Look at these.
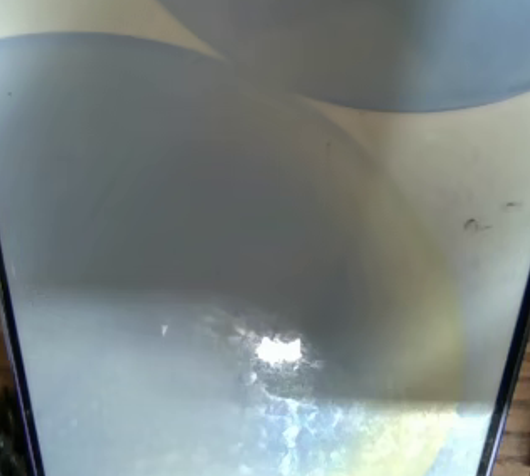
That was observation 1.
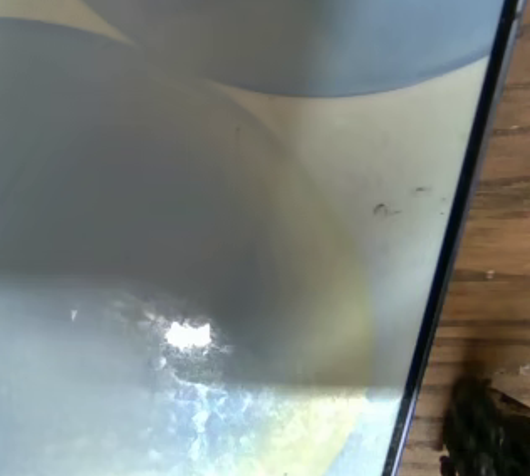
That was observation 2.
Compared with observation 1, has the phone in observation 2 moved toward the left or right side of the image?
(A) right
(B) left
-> B
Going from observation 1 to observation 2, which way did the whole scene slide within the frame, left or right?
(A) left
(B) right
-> A
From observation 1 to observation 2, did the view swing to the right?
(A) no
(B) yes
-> B
